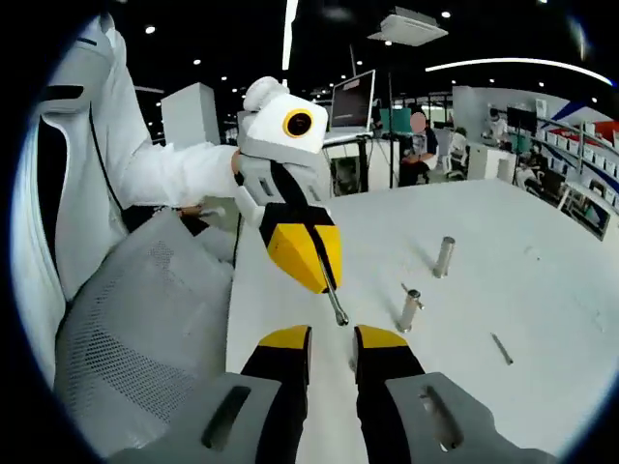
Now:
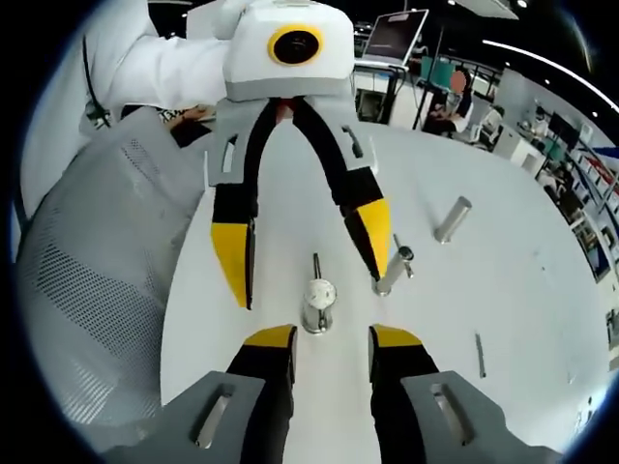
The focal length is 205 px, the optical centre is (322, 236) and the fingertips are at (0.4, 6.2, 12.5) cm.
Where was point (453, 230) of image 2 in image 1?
[447, 265]
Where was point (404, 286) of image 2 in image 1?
[421, 320]
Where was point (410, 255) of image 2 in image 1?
[417, 294]
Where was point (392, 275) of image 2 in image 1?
[408, 313]
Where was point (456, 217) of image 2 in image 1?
[446, 255]
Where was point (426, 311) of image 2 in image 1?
[444, 333]
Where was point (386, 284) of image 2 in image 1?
[406, 322]
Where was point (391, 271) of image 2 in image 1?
[406, 310]
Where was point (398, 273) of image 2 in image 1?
[413, 310]
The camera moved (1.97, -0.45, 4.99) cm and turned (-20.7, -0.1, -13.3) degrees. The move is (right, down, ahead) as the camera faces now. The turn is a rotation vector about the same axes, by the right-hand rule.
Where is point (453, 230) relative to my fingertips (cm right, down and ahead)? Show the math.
Match in image 1: (447, 265)
Lens distortion: too large to triangulate
Depth by eye ≈ 21.8 cm
Right of the camera ≈ 16.2 cm
Down from the camera ≈ -0.7 cm
Offset = (right, down, depth) − fingertips = (16.2, -0.7, 21.8) − (0.4, 6.2, 12.5) = (15.8, -6.9, 9.3) cm
If I closed now, would that point be between the fingertips? no
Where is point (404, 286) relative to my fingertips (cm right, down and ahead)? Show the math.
Match in image 1: (421, 320)
Lens distortion: too large to triangulate
Depth by eye ≈ 19.4 cm
Right of the camera ≈ 8.4 cm
Down from the camera ≈ 5.2 cm
Offset = (right, down, depth) − fingertips = (8.4, 5.2, 19.4) − (0.4, 6.2, 12.5) = (8.0, -1.0, 6.9) cm
If I closed now, would that point be between the fingertips? no
